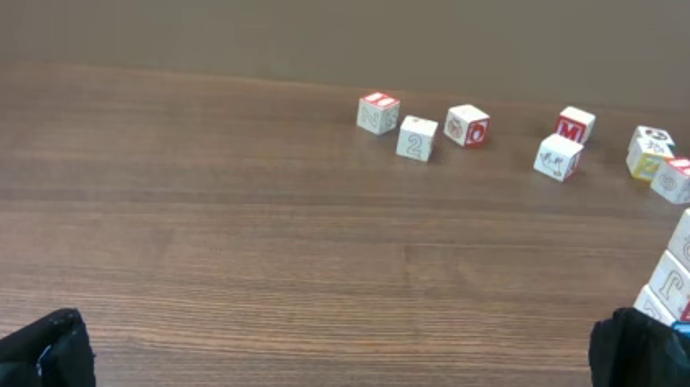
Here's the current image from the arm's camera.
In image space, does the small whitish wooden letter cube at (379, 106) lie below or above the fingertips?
Above.

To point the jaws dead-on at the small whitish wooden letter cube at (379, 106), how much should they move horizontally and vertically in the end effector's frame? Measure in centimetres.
right: 2.7; down: 12.2

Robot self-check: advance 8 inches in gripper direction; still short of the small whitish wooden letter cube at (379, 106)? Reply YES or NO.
YES.

